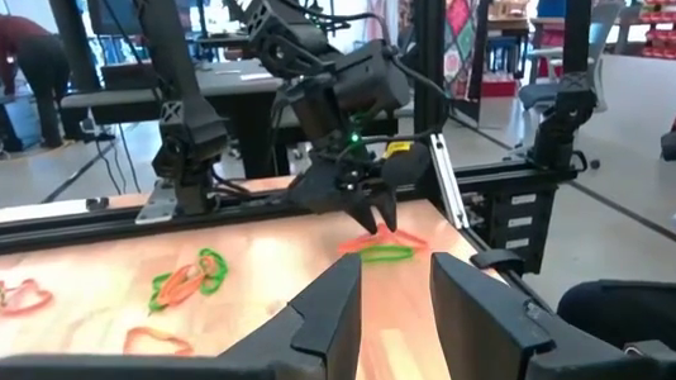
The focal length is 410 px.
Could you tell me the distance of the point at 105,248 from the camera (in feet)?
1.881

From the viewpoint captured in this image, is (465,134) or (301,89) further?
(465,134)

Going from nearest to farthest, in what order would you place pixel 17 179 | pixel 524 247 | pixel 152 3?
pixel 152 3
pixel 524 247
pixel 17 179

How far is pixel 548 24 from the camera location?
4.027m

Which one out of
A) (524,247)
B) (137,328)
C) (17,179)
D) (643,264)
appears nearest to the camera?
(137,328)

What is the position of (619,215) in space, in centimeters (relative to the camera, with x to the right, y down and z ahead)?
(157.7, 14.4, 219.0)

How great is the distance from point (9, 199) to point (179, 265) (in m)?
3.391

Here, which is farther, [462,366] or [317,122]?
[317,122]

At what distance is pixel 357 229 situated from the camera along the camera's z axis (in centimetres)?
57.8

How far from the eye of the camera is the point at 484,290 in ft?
0.258

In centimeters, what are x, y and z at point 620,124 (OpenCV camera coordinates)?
(232.5, -53.7, 324.0)

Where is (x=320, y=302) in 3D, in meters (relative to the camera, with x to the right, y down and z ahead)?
(-0.003, 0.020, 0.074)

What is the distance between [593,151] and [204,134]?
346.4cm

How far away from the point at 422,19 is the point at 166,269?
0.466m

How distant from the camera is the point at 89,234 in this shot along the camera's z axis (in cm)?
59.5

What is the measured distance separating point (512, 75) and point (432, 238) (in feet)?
16.045

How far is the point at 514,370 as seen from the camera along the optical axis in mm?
60

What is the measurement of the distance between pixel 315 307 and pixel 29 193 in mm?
3908

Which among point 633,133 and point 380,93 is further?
point 633,133

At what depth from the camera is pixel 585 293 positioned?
0.748 metres

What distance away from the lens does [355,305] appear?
82 mm

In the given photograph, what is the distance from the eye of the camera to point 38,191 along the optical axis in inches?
125.95

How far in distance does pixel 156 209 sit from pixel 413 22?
461 mm
